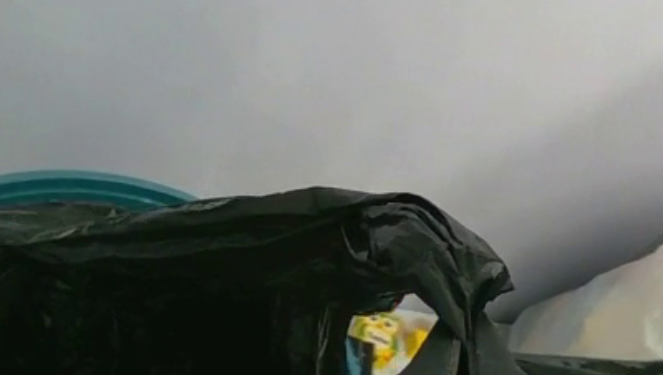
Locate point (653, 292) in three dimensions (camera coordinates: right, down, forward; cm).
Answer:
(28.6, 9.4, 59.2)

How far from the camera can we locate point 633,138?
705mm

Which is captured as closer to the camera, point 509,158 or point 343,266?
point 343,266

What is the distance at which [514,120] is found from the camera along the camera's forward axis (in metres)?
0.66

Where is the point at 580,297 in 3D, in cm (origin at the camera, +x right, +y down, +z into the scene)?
(25.3, 11.2, 68.9)

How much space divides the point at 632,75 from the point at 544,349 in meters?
0.29

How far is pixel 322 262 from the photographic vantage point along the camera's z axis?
0.596 ft

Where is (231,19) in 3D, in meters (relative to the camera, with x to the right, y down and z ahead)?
(-0.068, -0.119, 0.540)

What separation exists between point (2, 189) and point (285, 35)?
239 millimetres

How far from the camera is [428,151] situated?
67.4 cm

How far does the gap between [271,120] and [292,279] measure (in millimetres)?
435

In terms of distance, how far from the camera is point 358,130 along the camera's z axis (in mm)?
641

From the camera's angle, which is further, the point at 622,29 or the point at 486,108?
the point at 486,108

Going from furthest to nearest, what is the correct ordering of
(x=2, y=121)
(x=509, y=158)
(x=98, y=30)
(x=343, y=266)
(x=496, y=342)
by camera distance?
(x=509, y=158) → (x=2, y=121) → (x=98, y=30) → (x=343, y=266) → (x=496, y=342)

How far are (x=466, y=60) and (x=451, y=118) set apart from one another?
66mm

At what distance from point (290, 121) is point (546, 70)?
227 millimetres

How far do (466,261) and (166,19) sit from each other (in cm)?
44.0

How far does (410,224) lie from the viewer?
15.0 centimetres

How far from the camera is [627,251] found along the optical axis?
0.88 m

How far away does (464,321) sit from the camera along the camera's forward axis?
0.419 ft

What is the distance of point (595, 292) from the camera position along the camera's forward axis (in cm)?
66.4

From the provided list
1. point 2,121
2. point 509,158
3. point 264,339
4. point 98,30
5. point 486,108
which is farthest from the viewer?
point 509,158

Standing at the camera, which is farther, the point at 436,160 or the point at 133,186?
the point at 436,160
